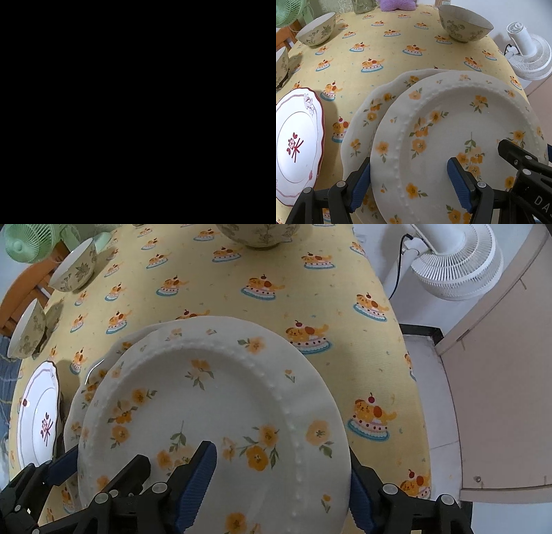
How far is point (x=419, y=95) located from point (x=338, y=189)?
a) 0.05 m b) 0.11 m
b
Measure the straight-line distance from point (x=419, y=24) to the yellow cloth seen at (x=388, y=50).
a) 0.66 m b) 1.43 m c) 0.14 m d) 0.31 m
c
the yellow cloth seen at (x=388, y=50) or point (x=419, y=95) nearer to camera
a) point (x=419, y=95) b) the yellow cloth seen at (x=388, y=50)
a
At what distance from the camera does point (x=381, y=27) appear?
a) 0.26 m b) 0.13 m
a
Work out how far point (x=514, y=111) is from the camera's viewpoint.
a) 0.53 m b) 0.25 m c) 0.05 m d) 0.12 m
d
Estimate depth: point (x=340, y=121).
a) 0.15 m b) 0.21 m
a
